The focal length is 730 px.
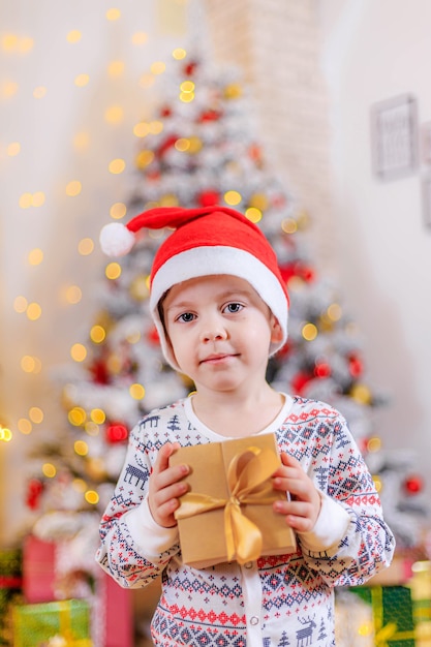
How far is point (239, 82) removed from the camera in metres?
2.92

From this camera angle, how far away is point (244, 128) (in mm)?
2777

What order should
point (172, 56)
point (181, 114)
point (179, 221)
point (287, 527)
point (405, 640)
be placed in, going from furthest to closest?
point (172, 56) > point (181, 114) > point (405, 640) > point (179, 221) > point (287, 527)

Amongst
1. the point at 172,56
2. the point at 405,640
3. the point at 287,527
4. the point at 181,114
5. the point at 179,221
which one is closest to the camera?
the point at 287,527

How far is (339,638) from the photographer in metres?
1.88

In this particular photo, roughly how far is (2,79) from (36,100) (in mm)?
165

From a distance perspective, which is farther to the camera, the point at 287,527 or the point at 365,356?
the point at 365,356

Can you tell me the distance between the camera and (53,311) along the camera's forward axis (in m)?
3.19

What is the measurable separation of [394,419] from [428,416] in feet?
0.62

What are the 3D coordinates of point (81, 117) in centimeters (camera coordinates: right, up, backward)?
(-61, 93, -330)

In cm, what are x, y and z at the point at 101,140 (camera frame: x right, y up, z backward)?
(-52, 84, -334)

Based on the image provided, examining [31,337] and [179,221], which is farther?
[31,337]

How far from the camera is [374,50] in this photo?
342 cm

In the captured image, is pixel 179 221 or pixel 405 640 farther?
pixel 405 640

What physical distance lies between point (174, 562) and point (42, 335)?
2264 mm

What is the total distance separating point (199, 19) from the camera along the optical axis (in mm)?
3234

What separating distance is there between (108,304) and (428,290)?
140cm

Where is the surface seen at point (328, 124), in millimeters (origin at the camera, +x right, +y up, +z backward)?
(568, 1003, -3689)

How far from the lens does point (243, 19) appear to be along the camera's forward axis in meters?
3.46

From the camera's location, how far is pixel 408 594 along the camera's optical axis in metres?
1.86

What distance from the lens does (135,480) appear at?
1.05 metres

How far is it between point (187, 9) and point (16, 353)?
1.87 meters

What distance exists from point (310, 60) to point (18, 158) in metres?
1.55
